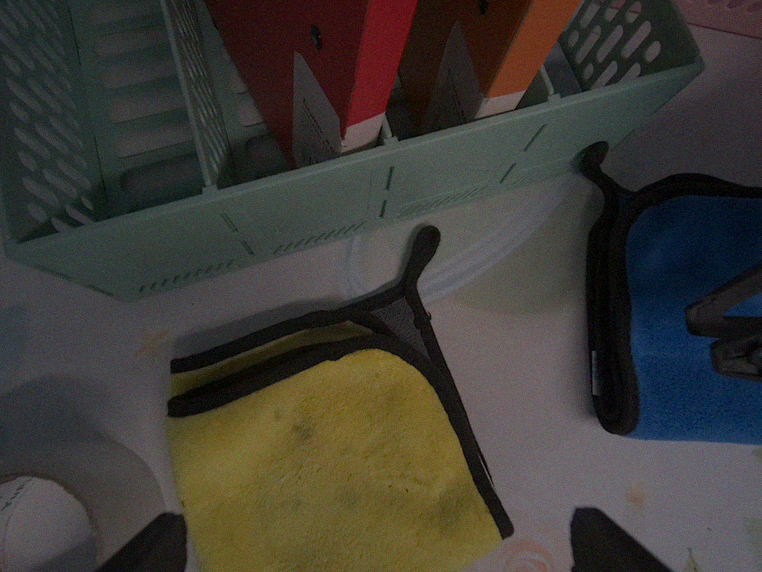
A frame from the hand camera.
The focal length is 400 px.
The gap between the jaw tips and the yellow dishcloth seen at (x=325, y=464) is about 0.127 meters.
